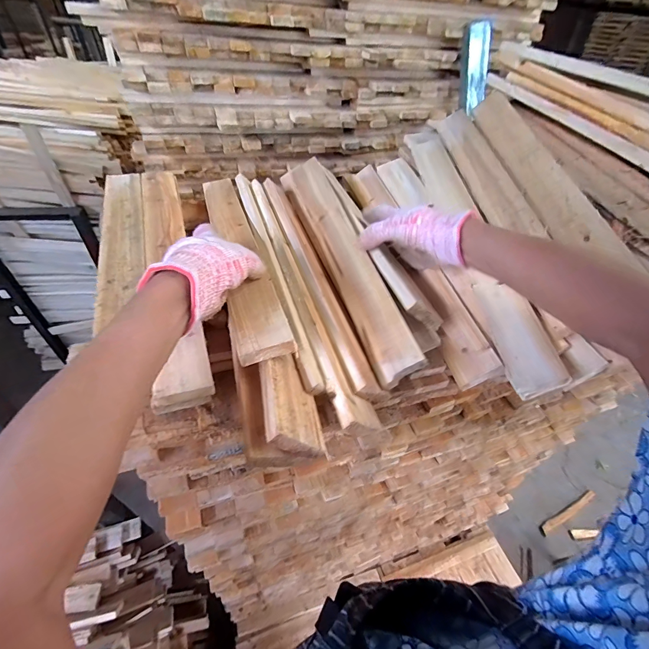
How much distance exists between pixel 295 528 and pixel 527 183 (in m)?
0.750

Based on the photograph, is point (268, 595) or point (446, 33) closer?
point (446, 33)

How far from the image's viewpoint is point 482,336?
40.3 centimetres

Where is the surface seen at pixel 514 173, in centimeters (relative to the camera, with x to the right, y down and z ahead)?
(27.9, -21.9, 51.3)

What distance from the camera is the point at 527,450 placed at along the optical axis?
88.8 cm

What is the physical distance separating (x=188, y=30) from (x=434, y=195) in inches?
22.64

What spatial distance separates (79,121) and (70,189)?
31.2cm

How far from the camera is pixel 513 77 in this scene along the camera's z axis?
56.2 centimetres

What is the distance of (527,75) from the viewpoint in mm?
544

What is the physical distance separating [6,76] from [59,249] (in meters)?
0.656

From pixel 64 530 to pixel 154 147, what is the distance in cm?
82.4

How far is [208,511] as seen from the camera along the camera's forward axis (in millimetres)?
585

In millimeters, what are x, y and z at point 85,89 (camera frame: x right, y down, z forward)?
(-949, -929, 1504)

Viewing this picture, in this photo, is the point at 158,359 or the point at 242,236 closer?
the point at 158,359

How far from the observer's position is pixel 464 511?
3.704ft

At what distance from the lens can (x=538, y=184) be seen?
0.476 meters

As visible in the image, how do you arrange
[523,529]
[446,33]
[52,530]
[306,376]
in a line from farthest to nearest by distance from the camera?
[523,529] → [446,33] → [306,376] → [52,530]

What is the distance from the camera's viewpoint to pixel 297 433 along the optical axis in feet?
0.930

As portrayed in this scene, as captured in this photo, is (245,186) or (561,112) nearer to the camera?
(561,112)

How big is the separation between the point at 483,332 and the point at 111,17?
0.856m

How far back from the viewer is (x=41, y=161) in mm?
1226

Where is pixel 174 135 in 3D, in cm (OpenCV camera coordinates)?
(-32.8, -41.2, 81.6)

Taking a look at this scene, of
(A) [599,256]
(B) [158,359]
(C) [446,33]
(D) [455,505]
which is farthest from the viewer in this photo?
(D) [455,505]
